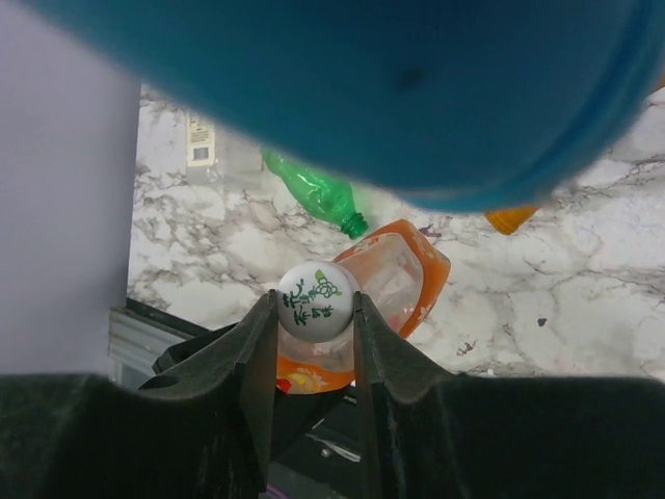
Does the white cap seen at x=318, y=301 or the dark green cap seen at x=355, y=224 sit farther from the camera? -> When the white cap seen at x=318, y=301 and the dark green cap seen at x=355, y=224 are compared by camera distance, the farther is the dark green cap.
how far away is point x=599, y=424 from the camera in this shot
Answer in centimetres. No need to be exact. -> From where the picture was taken, point x=599, y=424 is about 3 centimetres away.
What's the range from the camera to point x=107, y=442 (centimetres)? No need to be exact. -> Point x=107, y=442 appears at a camera distance of 4 centimetres.
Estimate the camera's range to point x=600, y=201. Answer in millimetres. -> In camera coordinates, point x=600, y=201 has a depth of 378 millimetres.
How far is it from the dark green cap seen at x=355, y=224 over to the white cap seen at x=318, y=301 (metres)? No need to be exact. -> A string stretched from the dark green cap seen at x=355, y=224 to the white cap seen at x=318, y=301 would measure 0.33 metres.
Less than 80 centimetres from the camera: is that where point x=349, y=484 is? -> yes
